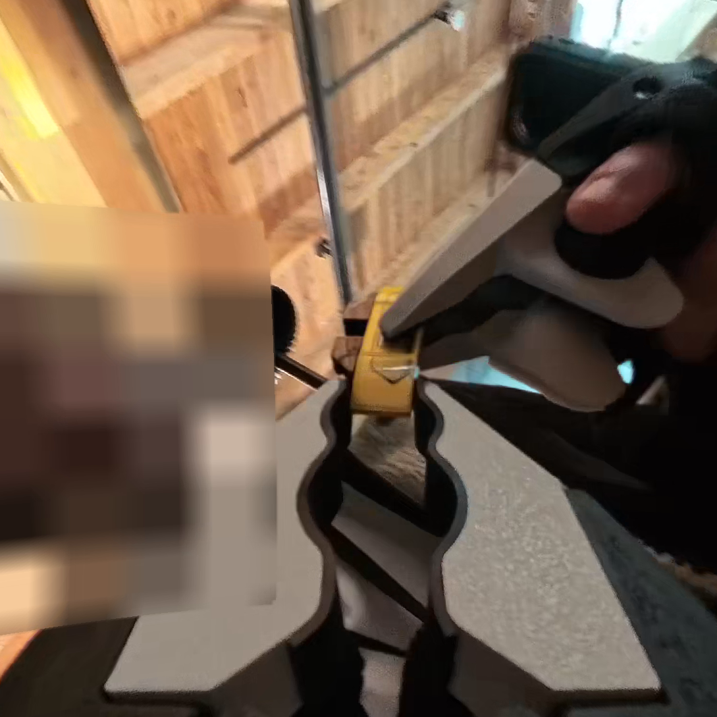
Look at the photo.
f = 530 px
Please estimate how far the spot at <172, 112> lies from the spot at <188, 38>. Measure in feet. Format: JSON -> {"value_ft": 1.1}
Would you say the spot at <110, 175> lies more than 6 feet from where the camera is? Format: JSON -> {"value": true}
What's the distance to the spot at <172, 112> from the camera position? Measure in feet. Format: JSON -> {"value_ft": 10.1}
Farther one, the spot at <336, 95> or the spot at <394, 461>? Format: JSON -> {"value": "spot at <336, 95>"}
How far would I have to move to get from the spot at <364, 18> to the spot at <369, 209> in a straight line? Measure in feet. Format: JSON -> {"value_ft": 4.1}
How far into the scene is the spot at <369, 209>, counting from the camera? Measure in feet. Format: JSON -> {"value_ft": 15.3}
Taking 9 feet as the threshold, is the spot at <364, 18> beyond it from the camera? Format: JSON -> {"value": true}
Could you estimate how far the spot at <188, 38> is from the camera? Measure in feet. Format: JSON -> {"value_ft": 9.9}
